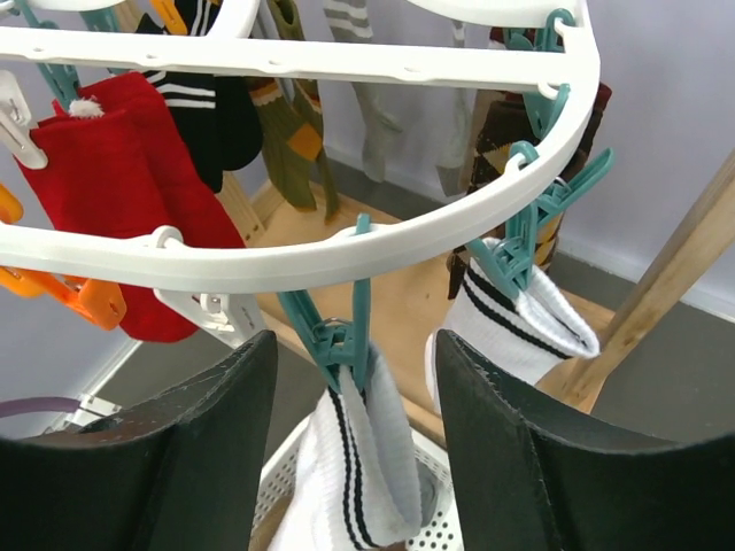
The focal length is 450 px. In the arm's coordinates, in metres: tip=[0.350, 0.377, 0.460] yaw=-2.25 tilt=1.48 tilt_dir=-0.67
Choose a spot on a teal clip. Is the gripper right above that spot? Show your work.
Teal clip: pixel (335, 343)
Going straight down, the gripper lands at: (366, 367)
Offset right in the image ≈ -0.011 m
Offset up in the image ≈ 0.008 m
Image right, in the arm's axes = (cos(yaw), sin(yaw)) = (cos(-2.25), sin(-2.25)) = (-0.628, -0.778)
Image up, in the arm's axes = (-sin(yaw), cos(yaw)) = (0.778, -0.628)
Move = offset right * image right + offset up * image up = -0.011 * (-0.628, -0.778) + 0.008 * (0.778, -0.628) = (0.013, 0.004) m
Target = tip + move = (0.350, 0.377) + (0.013, 0.004) = (0.363, 0.381) m
Length of the move = sqrt(0.013^2 + 0.004^2) = 0.014 m
Lined up (within 0.02 m)? 0.014 < 0.02, so yes
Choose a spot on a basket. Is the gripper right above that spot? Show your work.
Basket: pixel (442, 534)
Going straight down, the gripper lands at: (366, 367)
Offset right in the image ≈ 0.025 m
Offset up in the image ≈ -0.020 m
Image right, in the arm's axes = (cos(yaw), sin(yaw)) = (cos(-2.25), sin(-2.25)) = (-0.628, -0.778)
Image up, in the arm's axes = (-sin(yaw), cos(yaw)) = (0.778, -0.628)
Move = offset right * image right + offset up * image up = 0.025 * (-0.628, -0.778) + (-0.020) * (0.778, -0.628) = (-0.031, -0.007) m
Target = tip + move = (0.350, 0.377) + (-0.031, -0.007) = (0.319, 0.370) m
Length of the move = sqrt((-0.031)^2 + (-0.007)^2) = 0.032 m
Lined up (within 0.02 m)? 0.032 >= 0.02, so no
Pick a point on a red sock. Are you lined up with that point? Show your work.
Red sock: pixel (95, 188)
Going straight down, the gripper lands at: (366, 367)
Offset right in the image ≈ -0.158 m
Offset up in the image ≈ 0.123 m
Image right, in the arm's axes = (cos(yaw), sin(yaw)) = (cos(-2.25), sin(-2.25)) = (-0.628, -0.778)
Image up, in the arm's axes = (-sin(yaw), cos(yaw)) = (0.778, -0.628)
Move = offset right * image right + offset up * image up = -0.158 * (-0.628, -0.778) + 0.123 * (0.778, -0.628) = (0.195, 0.046) m
Target = tip + move = (0.350, 0.377) + (0.195, 0.046) = (0.545, 0.423) m
Length of the move = sqrt(0.195^2 + 0.046^2) = 0.200 m
Lined up (within 0.02 m)? 0.200 >= 0.02, so no
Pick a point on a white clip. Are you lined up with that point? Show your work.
White clip: pixel (31, 160)
Going straight down, the gripper lands at: (366, 367)
Offset right in the image ≈ -0.174 m
Offset up in the image ≈ 0.118 m
Image right, in the arm's axes = (cos(yaw), sin(yaw)) = (cos(-2.25), sin(-2.25)) = (-0.628, -0.778)
Image up, in the arm's axes = (-sin(yaw), cos(yaw)) = (0.778, -0.628)
Move = offset right * image right + offset up * image up = -0.174 * (-0.628, -0.778) + 0.118 * (0.778, -0.628) = (0.201, 0.061) m
Target = tip + move = (0.350, 0.377) + (0.201, 0.061) = (0.551, 0.438) m
Length of the move = sqrt(0.201^2 + 0.061^2) = 0.210 m
Lined up (within 0.02 m)? 0.210 >= 0.02, so no
